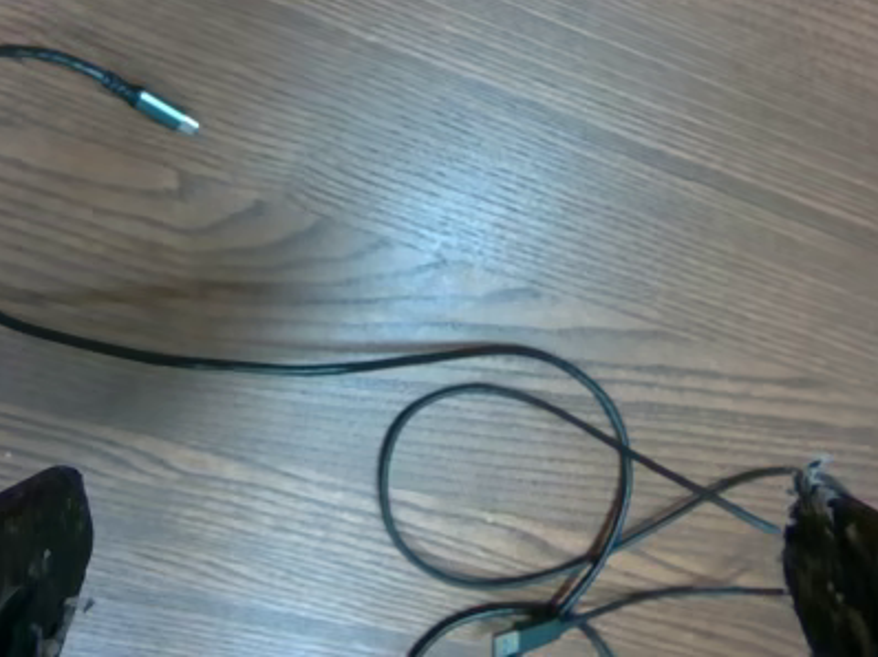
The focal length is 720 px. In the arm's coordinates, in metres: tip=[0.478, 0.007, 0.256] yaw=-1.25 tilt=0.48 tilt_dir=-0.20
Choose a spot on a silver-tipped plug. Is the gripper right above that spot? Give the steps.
Silver-tipped plug: pixel (153, 106)
Going straight down, the gripper lands at: (310, 307)
Offset right in the image ≈ -0.071 m
Offset up in the image ≈ 0.093 m
Image right, in the arm's axes = (cos(yaw), sin(yaw)) = (cos(-1.25), sin(-1.25)) = (0.315, -0.949)
Image up, in the arm's axes = (-sin(yaw), cos(yaw)) = (0.949, 0.315)
Move = offset right × image right + offset up × image up = -0.071 × (0.315, -0.949) + 0.093 × (0.949, 0.315) = (0.066, 0.097) m
Goal = tip + move = (0.478, 0.007) + (0.066, 0.097) = (0.544, 0.104) m
Length of the move = √(0.066² + 0.097²) = 0.117 m
Lined up (within 0.02 m)? 0.117 ≥ 0.02, so no
